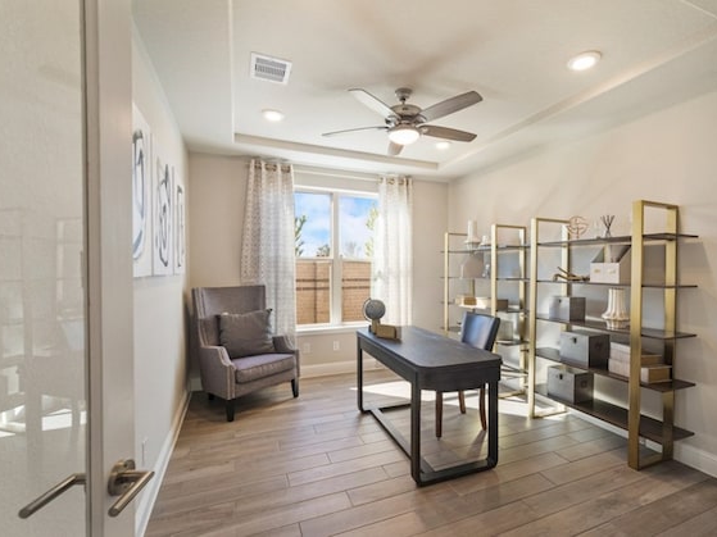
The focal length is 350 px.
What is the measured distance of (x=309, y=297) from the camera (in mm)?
4410

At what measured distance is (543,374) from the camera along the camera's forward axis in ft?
11.2

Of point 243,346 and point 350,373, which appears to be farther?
point 350,373

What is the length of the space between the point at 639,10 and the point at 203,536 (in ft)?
11.2

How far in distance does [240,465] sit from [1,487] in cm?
220

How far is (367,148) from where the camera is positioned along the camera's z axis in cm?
374

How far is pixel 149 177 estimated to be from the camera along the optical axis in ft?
6.47

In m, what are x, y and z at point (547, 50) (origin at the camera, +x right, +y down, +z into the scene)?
(1.12, -1.28, 1.98)

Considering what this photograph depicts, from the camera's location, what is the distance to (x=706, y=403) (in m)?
2.17

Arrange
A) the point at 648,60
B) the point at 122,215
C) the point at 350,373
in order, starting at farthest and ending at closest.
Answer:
the point at 350,373, the point at 648,60, the point at 122,215

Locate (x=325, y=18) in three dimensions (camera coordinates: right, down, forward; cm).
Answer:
(-17, -129, 180)

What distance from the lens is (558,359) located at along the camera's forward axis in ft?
9.36

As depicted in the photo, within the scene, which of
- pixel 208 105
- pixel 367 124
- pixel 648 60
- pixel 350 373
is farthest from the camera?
pixel 350 373

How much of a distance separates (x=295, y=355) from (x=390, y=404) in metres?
1.05

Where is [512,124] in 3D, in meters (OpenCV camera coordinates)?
(1.41, -1.30, 3.07)

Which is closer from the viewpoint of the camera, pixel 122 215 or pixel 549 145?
pixel 122 215

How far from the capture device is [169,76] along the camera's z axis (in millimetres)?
2197

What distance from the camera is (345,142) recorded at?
3.59 m

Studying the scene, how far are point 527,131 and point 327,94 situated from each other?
5.89 ft

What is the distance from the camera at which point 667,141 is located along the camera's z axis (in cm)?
238

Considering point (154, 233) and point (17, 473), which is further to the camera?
point (154, 233)

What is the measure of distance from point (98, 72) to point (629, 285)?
9.79 feet

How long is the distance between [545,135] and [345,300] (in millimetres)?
2879
